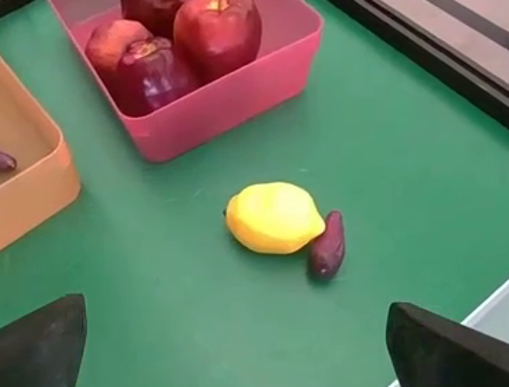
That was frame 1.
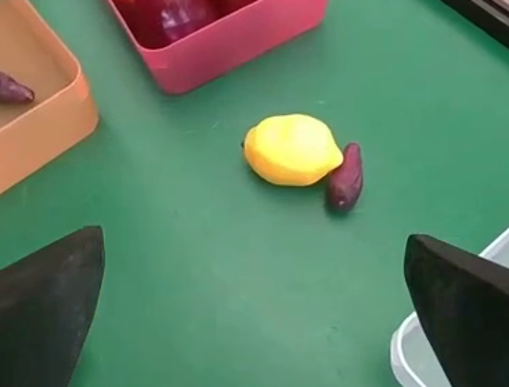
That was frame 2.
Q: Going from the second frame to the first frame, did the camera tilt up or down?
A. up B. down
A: A.
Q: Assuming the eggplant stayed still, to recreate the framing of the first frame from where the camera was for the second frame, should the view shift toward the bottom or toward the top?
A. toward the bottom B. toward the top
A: B.
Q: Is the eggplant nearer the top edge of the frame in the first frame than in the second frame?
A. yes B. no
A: B.
